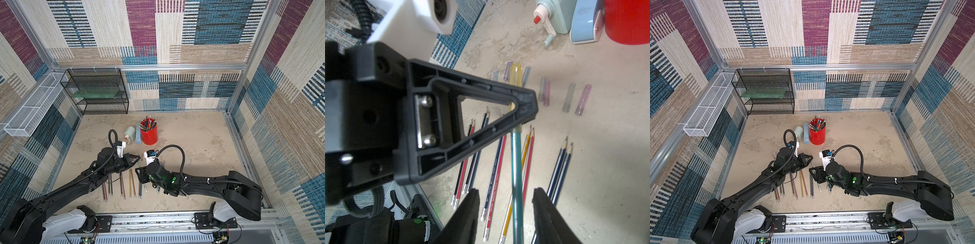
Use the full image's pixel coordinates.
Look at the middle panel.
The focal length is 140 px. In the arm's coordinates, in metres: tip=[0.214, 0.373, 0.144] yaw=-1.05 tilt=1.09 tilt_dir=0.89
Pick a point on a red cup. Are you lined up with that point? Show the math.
Red cup: at (644, 20)
Spot straight below the gripper: (561, 201)
Error right in the picture ≈ 0.150 m
Error up in the picture ≈ 0.189 m
Picture right, in the arm's axes = (cos(yaw), sin(yaw)) = (cos(-1.05), sin(-1.05)) = (0.498, -0.867)
Picture up, in the arm's axes = (-sin(yaw), cos(yaw)) = (0.867, 0.498)
Move = error right × picture right + error up × picture up = 0.150 × (0.498, -0.867) + 0.189 × (0.867, 0.498) = (0.239, -0.036) m
New position = tip + move = (0.214, 0.373) + (0.239, -0.036) = (0.453, 0.337) m
Distance to move = √(0.239² + (-0.036)²) = 0.242 m
Lined up (within 0.02 m)? 0.242 ≥ 0.02, so no
